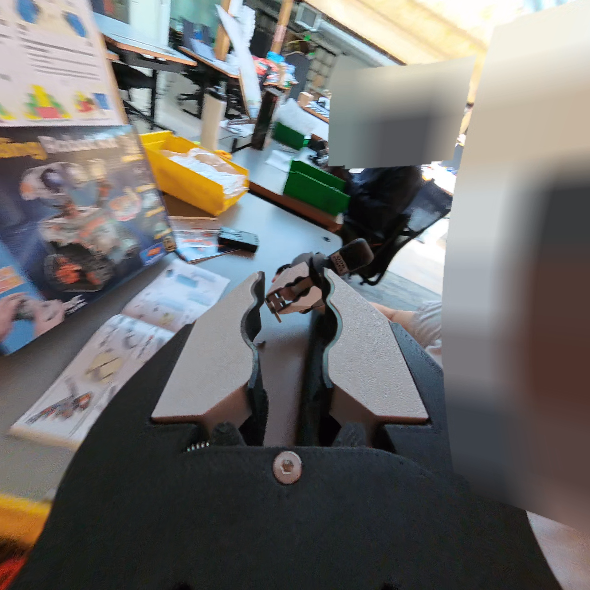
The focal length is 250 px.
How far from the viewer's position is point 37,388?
0.983ft

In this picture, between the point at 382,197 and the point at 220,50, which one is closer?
the point at 382,197

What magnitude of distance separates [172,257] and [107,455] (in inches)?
21.89

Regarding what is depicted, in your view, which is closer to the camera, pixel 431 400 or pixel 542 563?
pixel 542 563

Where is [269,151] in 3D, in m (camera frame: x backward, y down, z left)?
(-1.415, -0.818, 0.148)

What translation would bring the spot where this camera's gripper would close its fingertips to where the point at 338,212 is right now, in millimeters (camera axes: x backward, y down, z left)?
(-937, -350, -192)

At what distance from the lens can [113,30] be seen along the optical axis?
1.992 metres

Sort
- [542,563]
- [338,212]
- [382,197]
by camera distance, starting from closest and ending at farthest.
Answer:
[542,563]
[338,212]
[382,197]

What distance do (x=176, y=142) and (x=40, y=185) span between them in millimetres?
626

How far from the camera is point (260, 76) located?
4671 mm

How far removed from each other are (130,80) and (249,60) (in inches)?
71.99

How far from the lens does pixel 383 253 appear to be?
1.442 m

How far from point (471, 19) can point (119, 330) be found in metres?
7.108

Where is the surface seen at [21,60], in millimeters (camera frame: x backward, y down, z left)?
(-333, -316, 369)

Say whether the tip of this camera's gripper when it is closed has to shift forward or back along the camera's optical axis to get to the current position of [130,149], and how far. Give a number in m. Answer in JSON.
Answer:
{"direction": "forward", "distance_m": 0.260}

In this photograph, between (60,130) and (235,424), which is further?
(60,130)

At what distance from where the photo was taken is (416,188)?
4.024 ft

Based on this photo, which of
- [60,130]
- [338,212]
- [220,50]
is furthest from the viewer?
[220,50]

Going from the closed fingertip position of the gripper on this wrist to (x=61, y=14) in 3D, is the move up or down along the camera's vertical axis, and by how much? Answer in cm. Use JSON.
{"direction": "up", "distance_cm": 40.1}

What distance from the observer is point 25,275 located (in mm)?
298

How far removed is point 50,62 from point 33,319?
37.9 cm

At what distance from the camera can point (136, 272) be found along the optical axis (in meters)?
0.442

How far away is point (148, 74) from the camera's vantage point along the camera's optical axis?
336.1 cm

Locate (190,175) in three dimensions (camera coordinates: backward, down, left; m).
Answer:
(-0.672, -0.325, 0.283)

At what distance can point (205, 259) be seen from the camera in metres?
0.586

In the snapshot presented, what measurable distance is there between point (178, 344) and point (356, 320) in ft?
0.213

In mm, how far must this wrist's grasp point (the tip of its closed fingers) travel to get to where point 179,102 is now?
5252
